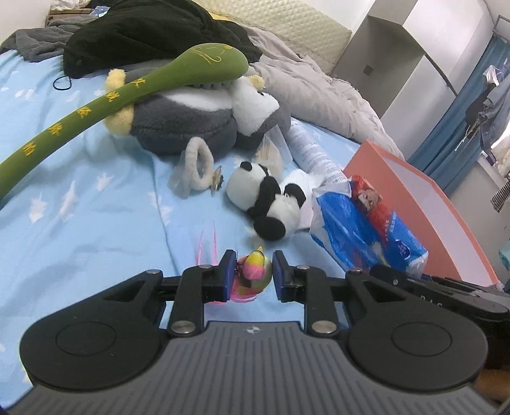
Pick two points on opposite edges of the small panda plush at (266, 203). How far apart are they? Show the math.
Physical size ≈ 10.0 cm
Edge pixels: (227, 181), (299, 222)
Size in pixels = √((299 − 227)² + (222 − 181)²) = 83 px
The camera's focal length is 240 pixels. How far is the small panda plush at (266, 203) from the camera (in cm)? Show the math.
Depth = focal length × physical size / size in pixels = 240 × 10.0 / 83 = 28.9 cm
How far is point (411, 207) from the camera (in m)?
0.291
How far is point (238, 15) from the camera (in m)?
1.357
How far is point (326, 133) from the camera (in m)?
0.670
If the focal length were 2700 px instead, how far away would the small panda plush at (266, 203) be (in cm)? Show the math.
Depth = focal length × physical size / size in pixels = 2700 × 10.0 / 83 = 325.3 cm
